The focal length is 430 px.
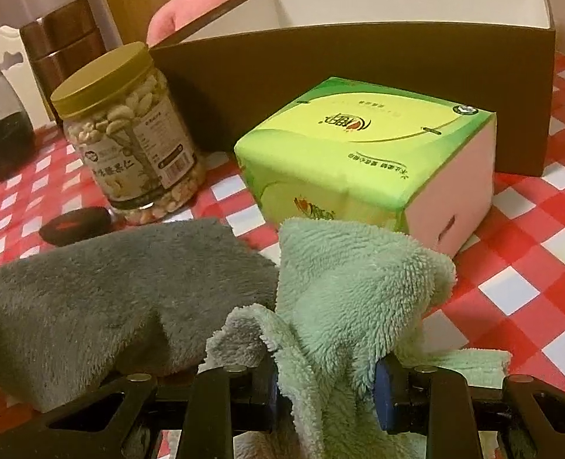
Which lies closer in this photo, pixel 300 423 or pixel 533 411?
pixel 533 411

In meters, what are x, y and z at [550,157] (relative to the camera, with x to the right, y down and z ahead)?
(0.211, -0.060, 0.298)

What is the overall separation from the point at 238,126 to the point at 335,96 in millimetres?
142

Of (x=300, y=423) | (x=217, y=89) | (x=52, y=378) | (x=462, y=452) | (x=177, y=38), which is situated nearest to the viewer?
(x=462, y=452)

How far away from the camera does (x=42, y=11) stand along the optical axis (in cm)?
121.2

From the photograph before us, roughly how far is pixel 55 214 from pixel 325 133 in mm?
342

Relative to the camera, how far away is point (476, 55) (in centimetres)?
24.4

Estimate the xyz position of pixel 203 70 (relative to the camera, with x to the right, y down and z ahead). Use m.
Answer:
(-0.070, -0.137, 0.358)

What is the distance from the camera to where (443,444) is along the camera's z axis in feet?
0.202

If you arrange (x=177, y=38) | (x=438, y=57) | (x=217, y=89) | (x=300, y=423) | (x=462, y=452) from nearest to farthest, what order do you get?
(x=462, y=452) < (x=300, y=423) < (x=438, y=57) < (x=217, y=89) < (x=177, y=38)

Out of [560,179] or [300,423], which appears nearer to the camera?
[300,423]

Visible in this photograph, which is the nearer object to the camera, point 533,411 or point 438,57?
point 533,411

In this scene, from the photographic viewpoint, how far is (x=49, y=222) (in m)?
0.398

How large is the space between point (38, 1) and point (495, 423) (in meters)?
1.648

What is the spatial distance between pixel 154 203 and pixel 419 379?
31.5cm

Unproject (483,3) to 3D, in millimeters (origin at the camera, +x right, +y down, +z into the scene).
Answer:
(219, -258, 409)

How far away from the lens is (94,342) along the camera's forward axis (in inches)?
8.47

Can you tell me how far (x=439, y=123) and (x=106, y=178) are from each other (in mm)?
265

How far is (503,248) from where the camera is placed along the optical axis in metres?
0.249

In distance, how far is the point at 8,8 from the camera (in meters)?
1.150

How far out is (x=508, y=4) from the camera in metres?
0.394

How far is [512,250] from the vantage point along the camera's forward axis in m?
0.246

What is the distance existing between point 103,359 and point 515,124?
11.66 inches
